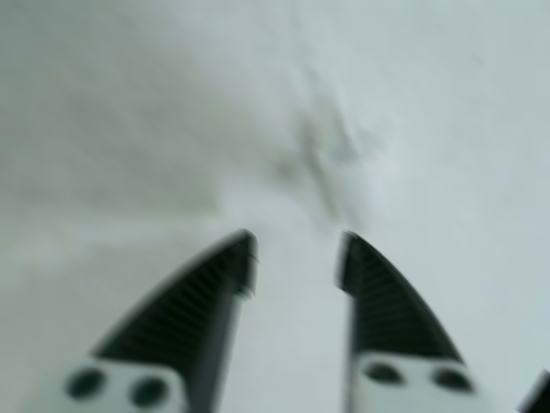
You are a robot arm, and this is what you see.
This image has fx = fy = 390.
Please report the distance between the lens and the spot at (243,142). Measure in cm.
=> 12.9 cm
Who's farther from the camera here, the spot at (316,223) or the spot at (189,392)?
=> the spot at (316,223)
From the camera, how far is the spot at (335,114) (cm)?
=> 13.8 cm
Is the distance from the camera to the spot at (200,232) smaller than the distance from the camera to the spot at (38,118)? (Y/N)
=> N
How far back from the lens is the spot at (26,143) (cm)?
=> 10.5 cm
